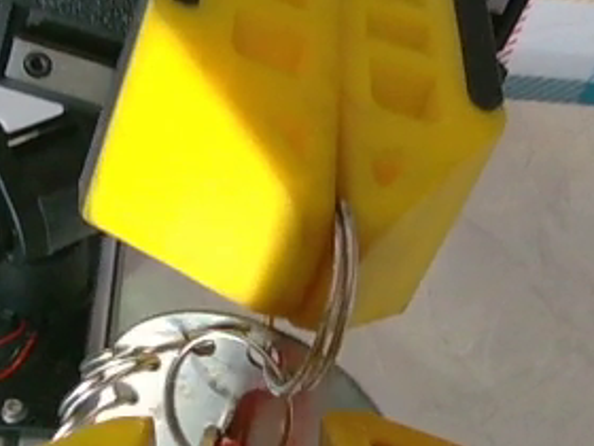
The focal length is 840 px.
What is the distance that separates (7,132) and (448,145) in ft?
1.176

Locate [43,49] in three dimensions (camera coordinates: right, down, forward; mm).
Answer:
(-51, -35, 161)

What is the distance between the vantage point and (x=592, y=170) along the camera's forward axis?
2.371 feet

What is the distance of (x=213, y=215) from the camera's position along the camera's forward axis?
0.317 feet

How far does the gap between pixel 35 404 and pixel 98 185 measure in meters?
0.401

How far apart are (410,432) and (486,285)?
53.8cm

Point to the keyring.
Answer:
[124, 379]

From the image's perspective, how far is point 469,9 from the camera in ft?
0.414

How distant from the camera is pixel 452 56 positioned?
11.7 centimetres

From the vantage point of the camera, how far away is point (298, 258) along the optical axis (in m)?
0.091

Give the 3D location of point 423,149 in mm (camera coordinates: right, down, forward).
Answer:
(15, -9, 102)

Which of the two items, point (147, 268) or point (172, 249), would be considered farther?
point (147, 268)

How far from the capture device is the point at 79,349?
502 mm

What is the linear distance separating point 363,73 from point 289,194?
0.080 ft

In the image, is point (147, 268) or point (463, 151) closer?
point (463, 151)

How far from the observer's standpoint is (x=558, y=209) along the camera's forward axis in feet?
2.238

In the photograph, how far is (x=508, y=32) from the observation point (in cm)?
17.2

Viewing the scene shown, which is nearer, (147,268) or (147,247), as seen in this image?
(147,247)
